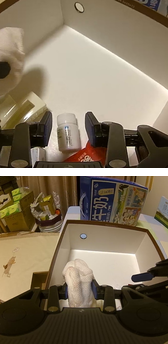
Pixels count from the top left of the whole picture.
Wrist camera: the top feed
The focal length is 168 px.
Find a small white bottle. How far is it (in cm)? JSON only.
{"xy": [67, 132], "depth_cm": 18.7}
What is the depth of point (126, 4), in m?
0.177
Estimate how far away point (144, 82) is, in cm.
23.2
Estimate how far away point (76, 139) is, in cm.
18.5
